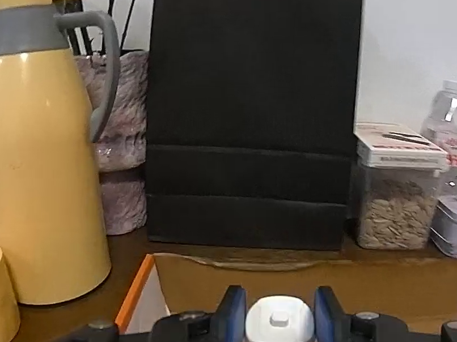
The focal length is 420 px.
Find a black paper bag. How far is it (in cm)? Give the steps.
Position in the image: (251, 129)
Opposite edges: (146, 110), (354, 120)
Size in pixels = √((354 - 146)² + (120 - 110)²) = 208 px
True size ≈ 25.1 cm
Depth = focal length × true size / size in pixels = 420 × 25.1 / 208 = 50.7 cm
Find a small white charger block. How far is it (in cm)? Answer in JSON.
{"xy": [279, 324], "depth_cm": 12.4}
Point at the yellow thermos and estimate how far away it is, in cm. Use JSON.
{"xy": [36, 157], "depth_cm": 33.7}
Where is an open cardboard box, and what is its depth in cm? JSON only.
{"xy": [143, 287], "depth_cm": 32.0}
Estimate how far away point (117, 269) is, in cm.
46.2
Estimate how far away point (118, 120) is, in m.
0.480
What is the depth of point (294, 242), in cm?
53.9
